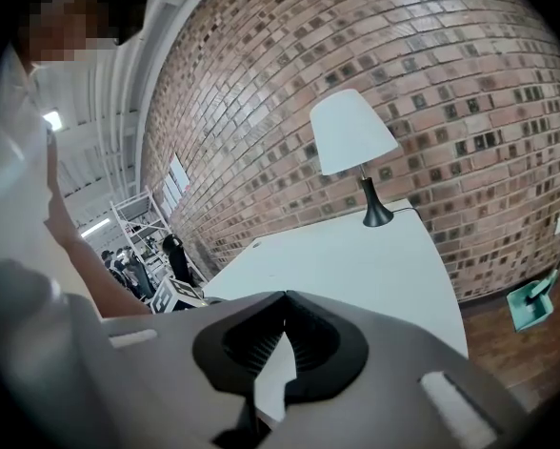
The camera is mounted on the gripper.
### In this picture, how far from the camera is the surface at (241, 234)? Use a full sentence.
The surface at (241, 234) is at a depth of 98.3 cm.

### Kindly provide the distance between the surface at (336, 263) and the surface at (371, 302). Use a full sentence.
As the crow flies, the surface at (336, 263) to the surface at (371, 302) is 14.2 cm.

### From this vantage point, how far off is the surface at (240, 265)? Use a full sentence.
Looking through the camera, the surface at (240, 265) is about 63.0 cm away.

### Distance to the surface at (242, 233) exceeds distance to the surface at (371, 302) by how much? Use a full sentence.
Along the optical axis, the surface at (242, 233) is offset behind the surface at (371, 302) by 78.3 cm.

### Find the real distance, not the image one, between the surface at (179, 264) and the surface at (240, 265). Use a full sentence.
The distance from the surface at (179, 264) to the surface at (240, 265) is 99.0 cm.

